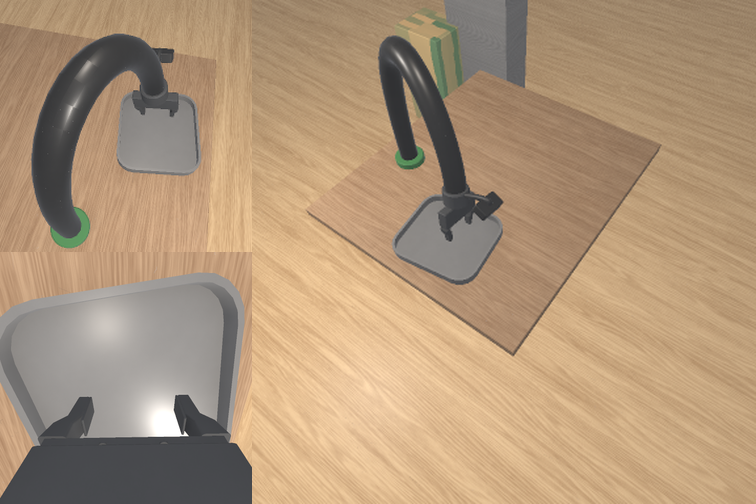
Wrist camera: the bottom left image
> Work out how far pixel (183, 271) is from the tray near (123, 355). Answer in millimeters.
94 mm
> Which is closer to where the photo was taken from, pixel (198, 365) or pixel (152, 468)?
pixel (152, 468)
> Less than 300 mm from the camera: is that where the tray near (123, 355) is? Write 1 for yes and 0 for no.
1
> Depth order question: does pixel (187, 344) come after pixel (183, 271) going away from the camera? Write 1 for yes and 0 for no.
1
